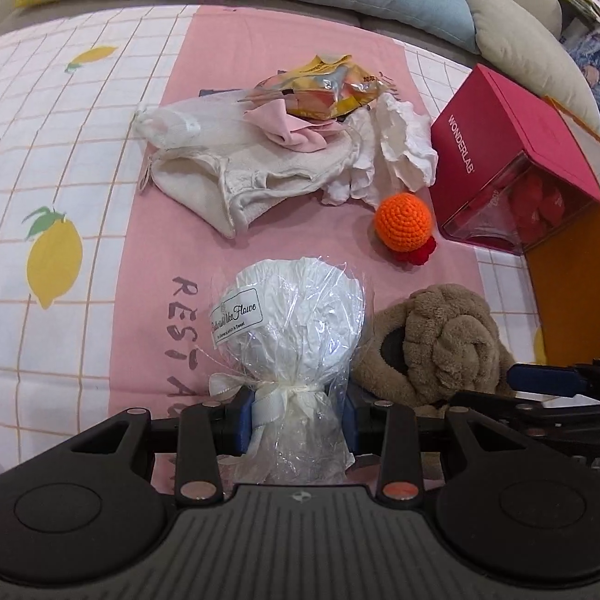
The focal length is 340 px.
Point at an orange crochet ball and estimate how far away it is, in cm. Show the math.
Position in the image: (403, 219)
Edges: (385, 199), (421, 246)
Apparent size = √((421 - 385)² + (246 - 199)²) = 59 px
Physical size ≈ 4.1 cm
Distance from the camera = focal length × physical size / apparent size = 340 × 4.1 / 59 = 23.6 cm
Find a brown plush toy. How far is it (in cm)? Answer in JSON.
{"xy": [436, 345], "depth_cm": 19.3}
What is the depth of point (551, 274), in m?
0.27
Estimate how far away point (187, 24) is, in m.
0.30
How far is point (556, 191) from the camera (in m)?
0.21
